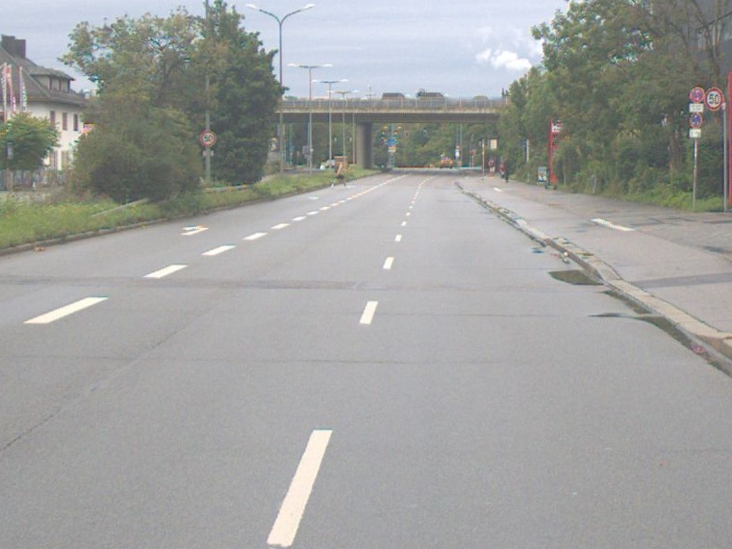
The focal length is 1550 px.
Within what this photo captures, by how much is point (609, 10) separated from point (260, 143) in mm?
18009

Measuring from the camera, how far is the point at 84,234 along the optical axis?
3199 centimetres

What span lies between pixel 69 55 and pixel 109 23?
1838mm

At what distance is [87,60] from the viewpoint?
158 feet

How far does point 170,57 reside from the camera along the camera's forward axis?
4753cm

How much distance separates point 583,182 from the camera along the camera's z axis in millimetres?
74465

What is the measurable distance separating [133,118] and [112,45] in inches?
246

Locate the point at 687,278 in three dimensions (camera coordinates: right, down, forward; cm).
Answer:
(431, 5, 2066)

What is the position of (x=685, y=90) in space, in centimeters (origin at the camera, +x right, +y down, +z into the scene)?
(1060, -579, 5078)

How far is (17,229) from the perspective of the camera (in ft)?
91.8

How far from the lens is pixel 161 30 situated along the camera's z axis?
48.5m

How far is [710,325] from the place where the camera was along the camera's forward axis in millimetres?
14902

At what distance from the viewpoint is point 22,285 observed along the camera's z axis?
1990cm

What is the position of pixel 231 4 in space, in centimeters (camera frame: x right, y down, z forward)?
(-588, -1124, 6764)

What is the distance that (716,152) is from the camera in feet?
145

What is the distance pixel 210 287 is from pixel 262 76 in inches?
1859
